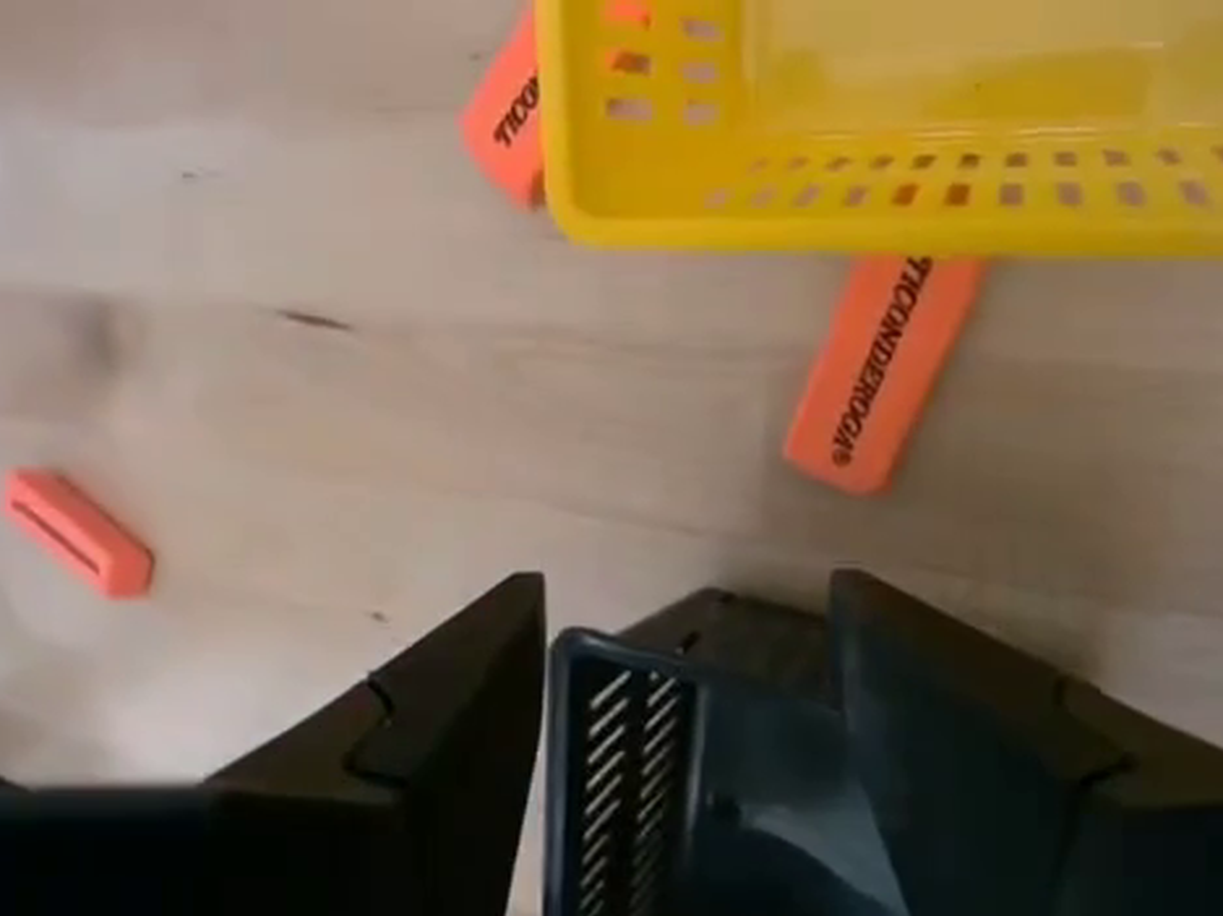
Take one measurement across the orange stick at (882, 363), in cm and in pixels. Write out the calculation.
Physical size ≈ 2.2 cm
Endpoints: (827, 340), (933, 384)
Apparent size = √((933 − 827)² + (384 − 340)²) = 115 px
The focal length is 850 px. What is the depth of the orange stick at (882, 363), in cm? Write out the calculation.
Depth = focal length × physical size / apparent size = 850 × 2.2 / 115 = 16.3 cm
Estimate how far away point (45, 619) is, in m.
0.334
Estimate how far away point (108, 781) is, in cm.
35.7
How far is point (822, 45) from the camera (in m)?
0.156
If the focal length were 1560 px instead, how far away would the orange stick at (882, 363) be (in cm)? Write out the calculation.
Depth = focal length × physical size / apparent size = 1560 × 2.2 / 115 = 29.8 cm
